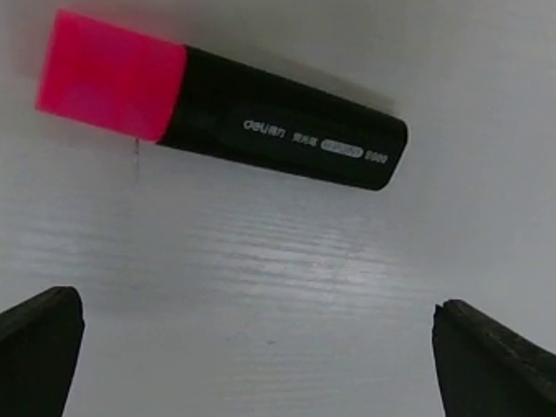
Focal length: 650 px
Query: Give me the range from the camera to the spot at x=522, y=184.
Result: 9.1 in
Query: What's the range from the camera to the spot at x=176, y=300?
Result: 8.4 in
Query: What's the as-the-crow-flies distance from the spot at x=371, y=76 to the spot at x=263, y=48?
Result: 1.4 in
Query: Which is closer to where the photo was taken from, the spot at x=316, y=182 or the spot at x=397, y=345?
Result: The spot at x=316, y=182
